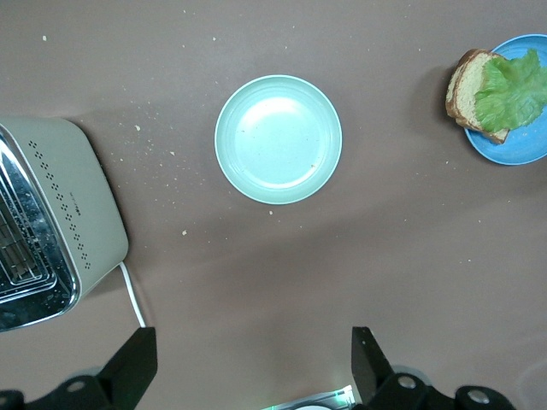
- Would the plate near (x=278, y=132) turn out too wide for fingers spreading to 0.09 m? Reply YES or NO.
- YES
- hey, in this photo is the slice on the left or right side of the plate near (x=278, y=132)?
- Right
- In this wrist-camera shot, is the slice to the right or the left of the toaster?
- Right
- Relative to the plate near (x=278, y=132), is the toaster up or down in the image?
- Down
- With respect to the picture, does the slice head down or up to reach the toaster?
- Down
